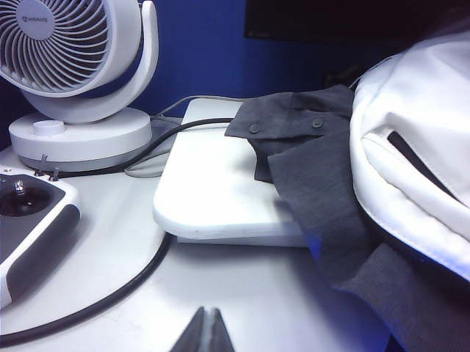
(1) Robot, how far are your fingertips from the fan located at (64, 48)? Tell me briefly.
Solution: About 44.2 cm straight-line.
